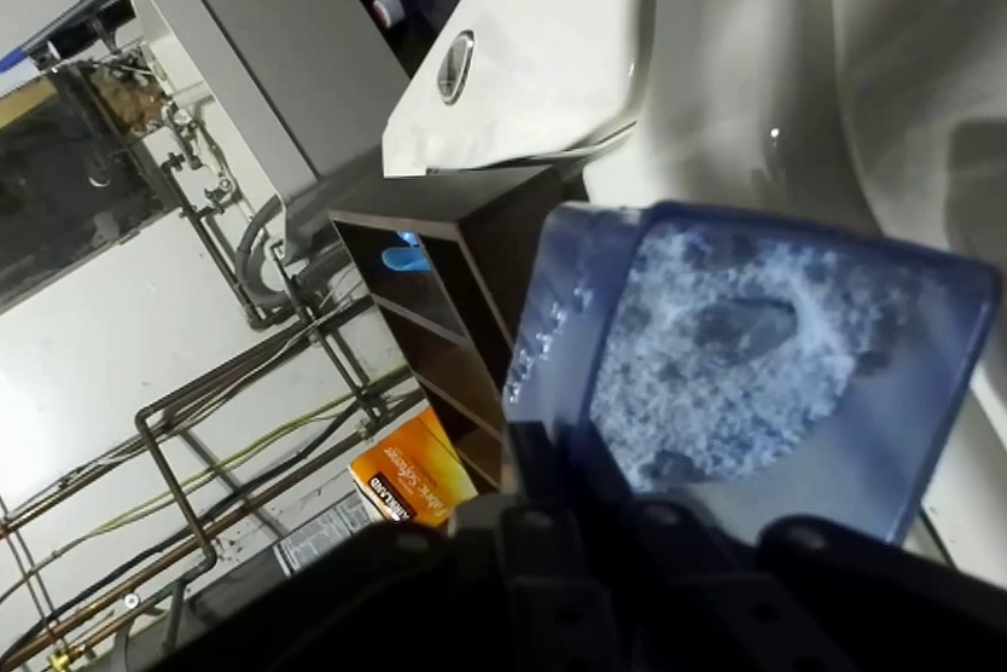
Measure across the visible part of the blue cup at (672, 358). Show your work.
Physical size: about 8.3 cm
Opposite edges: (520, 323), (953, 423)
Size in the image = sqrt((953 - 520)^2 + (423 - 323)^2) = 444 px
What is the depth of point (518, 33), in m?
0.429
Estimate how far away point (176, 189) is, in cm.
271.7
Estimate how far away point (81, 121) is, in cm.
277.2
